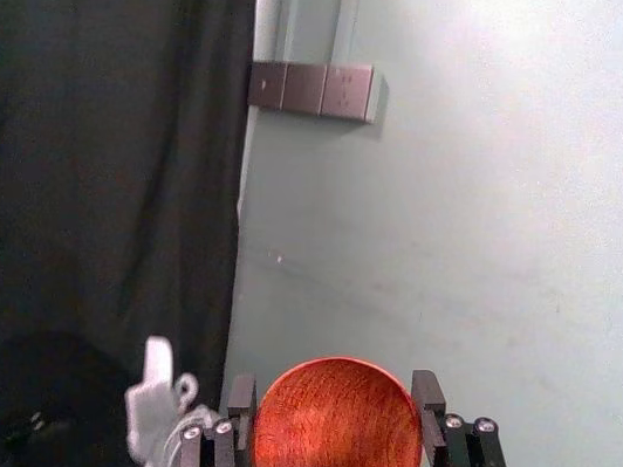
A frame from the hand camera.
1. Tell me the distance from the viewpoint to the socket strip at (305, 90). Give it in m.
0.82 metres
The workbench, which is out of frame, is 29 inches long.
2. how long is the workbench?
The workbench is 29 inches long.
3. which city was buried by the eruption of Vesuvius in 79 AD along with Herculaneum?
Pompeii was buried along with Herculaneum in that eruption.
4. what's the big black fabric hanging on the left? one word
Curtain
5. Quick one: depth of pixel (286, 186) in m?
0.91 metres
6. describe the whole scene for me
A gripper at the bottom of the frame has a rounded reddish-brown object between its dark jaws. Behind it is a pale wall with a row of panels mounted near the top, and a black cloth hangs down the left side. A whitish item with a loop and a cord sits at the lower left.
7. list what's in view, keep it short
Black curtain, pale wall, wall sockets, reddish-brown round object, gripper jaws, white plastic item with a cord
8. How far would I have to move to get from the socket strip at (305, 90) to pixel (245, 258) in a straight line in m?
0.38 metres
